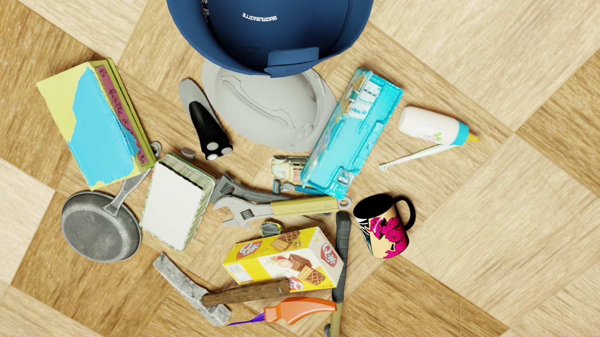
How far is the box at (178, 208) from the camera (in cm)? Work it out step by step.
Edge pixels: (190, 163), (159, 240)
True size: about 16.6 cm
Apparent size = sqrt((190 - 159)^2 + (240 - 163)^2) = 83 px
Focal length: about 430 px
Distance = focal length * true size / apparent size = 430 * 16.6 / 83 = 86.0 cm
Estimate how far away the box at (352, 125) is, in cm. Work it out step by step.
Edge pixels: (382, 78), (318, 190)
True size: about 22.0 cm
Apparent size = sqrt((382 - 318)^2 + (190 - 78)^2) = 129 px
Distance = focal length * true size / apparent size = 430 * 22.0 / 129 = 73.3 cm
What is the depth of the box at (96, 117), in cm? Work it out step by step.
Edge pixels: (71, 68), (121, 180)
True size: about 23.1 cm
Apparent size = sqrt((121 - 71)^2 + (180 - 68)^2) = 123 px
Distance = focal length * true size / apparent size = 430 * 23.1 / 123 = 80.8 cm
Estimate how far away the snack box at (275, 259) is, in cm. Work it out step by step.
Edge pixels: (224, 267), (338, 254)
True size: about 23.3 cm
Apparent size = sqrt((338 - 224)^2 + (267 - 254)^2) = 115 px
Distance = focal length * true size / apparent size = 430 * 23.3 / 115 = 87.1 cm
